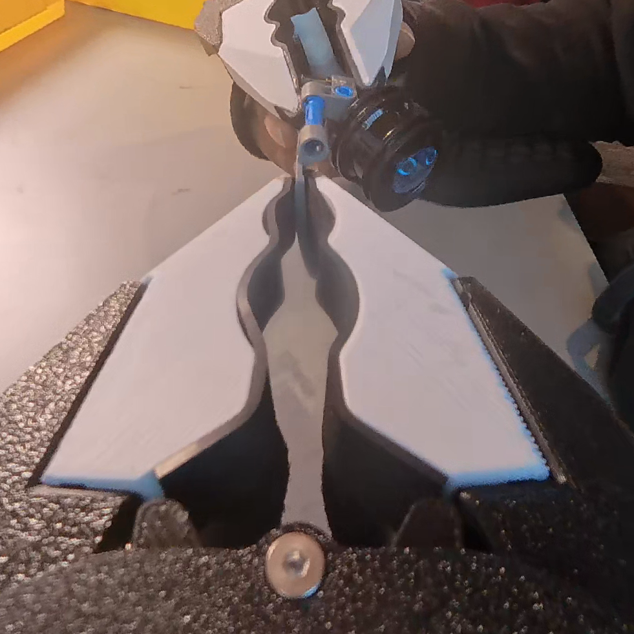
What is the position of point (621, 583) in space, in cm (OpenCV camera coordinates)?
(3.2, 2.7, 6.0)

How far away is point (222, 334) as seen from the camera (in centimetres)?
8.6

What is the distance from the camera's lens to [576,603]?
5.5cm

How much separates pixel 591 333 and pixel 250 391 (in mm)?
250

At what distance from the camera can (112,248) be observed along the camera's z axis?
254mm

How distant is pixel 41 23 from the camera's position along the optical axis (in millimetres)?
378

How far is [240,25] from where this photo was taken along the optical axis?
7.24 inches

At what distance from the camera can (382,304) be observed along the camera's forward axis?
0.303 feet

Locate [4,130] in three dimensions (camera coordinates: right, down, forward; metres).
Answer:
(-0.188, -0.113, 0.296)

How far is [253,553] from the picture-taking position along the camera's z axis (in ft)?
0.19

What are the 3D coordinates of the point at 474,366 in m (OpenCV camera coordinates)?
(0.024, 0.007, 0.082)

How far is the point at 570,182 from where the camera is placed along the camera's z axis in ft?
1.16

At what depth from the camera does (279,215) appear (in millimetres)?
115
